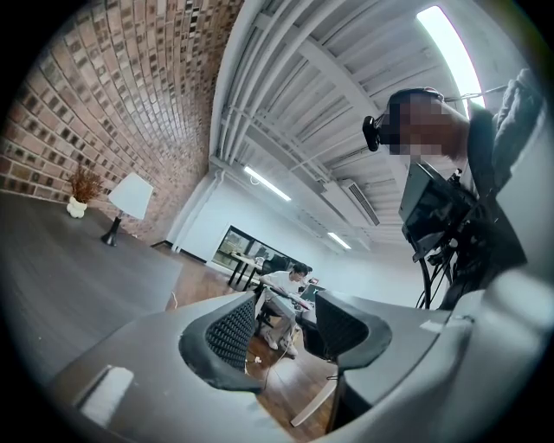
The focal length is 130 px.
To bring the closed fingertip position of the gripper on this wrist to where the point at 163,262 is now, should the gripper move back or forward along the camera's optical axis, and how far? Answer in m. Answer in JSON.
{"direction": "forward", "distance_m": 0.497}

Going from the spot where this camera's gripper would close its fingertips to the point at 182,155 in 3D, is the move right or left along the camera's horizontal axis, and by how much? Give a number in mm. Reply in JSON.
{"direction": "left", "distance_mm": 1383}

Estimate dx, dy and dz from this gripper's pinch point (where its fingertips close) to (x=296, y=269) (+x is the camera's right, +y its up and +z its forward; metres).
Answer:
(0.197, -0.563, 1.523)

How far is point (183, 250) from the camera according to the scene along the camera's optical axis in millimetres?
2850

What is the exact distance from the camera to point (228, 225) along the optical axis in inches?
136.07

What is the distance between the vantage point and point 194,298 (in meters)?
1.489

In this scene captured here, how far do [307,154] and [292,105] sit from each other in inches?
32.10

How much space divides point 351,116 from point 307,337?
81.05 inches

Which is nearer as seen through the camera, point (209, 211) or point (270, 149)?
point (270, 149)

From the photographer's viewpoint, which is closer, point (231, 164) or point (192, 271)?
point (192, 271)

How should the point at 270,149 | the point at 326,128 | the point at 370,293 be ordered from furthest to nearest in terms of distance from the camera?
1. the point at 370,293
2. the point at 270,149
3. the point at 326,128

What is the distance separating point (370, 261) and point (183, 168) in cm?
516.1

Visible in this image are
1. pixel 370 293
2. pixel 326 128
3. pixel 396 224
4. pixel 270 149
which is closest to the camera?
pixel 326 128

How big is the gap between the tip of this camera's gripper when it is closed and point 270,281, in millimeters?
1621

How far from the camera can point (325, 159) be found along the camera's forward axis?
2.095 m

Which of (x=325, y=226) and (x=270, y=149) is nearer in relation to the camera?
(x=270, y=149)

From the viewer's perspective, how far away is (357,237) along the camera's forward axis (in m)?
3.392

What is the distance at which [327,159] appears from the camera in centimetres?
207.9

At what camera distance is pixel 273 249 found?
13.786 feet

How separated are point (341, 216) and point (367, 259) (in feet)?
6.249

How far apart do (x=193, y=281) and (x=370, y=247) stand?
4909mm

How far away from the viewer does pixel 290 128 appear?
182.9 cm

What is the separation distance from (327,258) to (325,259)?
119 mm

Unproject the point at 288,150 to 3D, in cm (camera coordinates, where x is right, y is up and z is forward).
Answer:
(13.9, 125.7, 210.3)

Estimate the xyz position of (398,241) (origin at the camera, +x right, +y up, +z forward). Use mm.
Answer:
(3495, -585, 3079)

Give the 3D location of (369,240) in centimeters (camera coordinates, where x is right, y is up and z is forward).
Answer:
(279.9, -57.0, 366.3)

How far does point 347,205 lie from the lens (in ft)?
7.906
